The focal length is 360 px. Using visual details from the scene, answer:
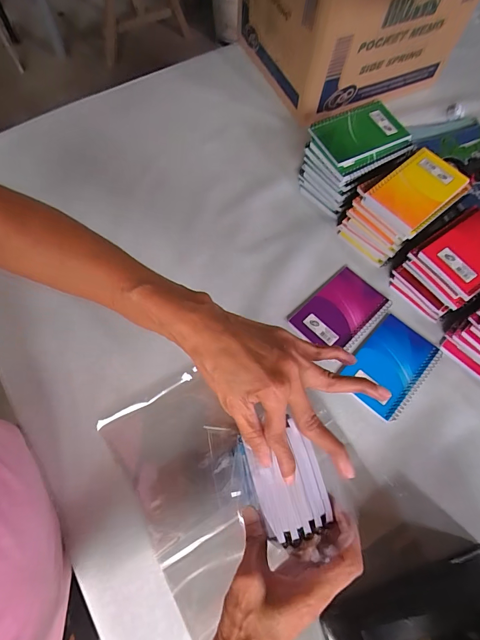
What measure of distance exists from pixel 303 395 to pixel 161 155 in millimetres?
621

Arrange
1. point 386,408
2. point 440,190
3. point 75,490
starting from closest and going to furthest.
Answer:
point 75,490 < point 386,408 < point 440,190

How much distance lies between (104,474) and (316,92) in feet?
2.181

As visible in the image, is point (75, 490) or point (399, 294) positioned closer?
point (75, 490)

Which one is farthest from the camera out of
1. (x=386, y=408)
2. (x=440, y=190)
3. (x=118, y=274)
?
(x=440, y=190)

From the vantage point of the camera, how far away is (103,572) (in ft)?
1.265

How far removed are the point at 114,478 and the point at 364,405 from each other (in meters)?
0.318

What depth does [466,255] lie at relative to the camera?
1.542 feet

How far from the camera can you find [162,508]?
414mm

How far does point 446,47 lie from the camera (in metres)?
0.678

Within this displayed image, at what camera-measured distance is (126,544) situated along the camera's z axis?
0.397 m

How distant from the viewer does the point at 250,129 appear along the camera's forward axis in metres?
0.675

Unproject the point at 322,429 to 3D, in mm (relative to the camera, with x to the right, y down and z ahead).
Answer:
(63, 84, 276)

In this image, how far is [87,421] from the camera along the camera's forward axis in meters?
0.434

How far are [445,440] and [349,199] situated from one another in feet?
1.189

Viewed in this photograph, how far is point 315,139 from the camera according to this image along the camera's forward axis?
541 millimetres

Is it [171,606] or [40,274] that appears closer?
[40,274]

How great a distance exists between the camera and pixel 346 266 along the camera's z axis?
550 millimetres

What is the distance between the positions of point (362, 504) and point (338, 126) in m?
0.525

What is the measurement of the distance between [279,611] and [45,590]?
0.204m

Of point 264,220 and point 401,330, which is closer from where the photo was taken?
point 401,330

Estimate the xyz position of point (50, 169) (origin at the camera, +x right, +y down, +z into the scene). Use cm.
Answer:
(-38.3, -30.5, 73.2)

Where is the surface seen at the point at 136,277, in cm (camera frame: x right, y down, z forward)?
(-8.1, -3.3, 28.2)
